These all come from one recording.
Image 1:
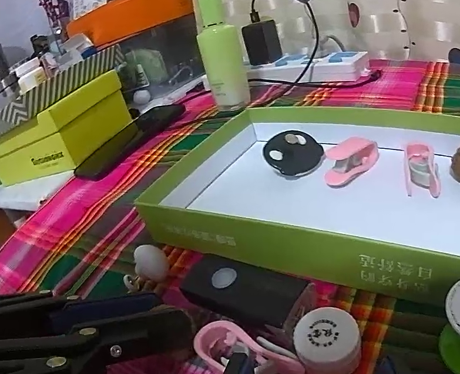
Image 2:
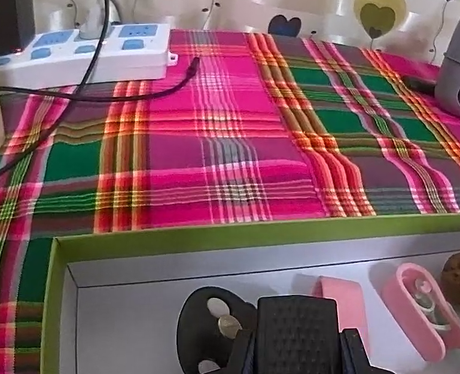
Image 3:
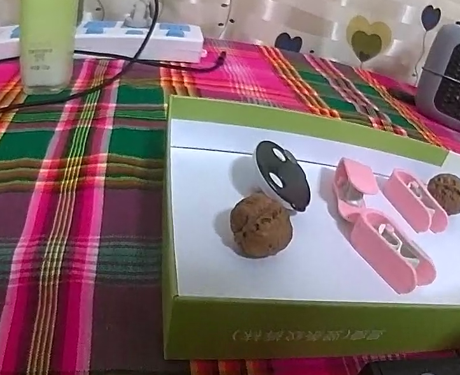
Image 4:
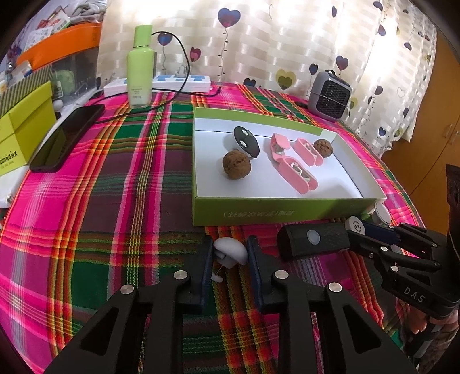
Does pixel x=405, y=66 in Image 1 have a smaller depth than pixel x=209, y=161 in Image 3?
no
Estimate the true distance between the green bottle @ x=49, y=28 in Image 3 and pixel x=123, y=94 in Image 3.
8.3 centimeters
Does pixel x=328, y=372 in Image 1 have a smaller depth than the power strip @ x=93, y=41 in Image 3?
yes
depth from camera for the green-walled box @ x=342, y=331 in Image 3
12.7 centimeters
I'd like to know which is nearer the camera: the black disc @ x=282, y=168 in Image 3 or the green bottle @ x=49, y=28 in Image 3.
the black disc
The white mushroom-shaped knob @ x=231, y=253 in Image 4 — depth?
10.7 centimeters
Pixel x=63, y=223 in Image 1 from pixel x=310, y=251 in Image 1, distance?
28.5 centimeters
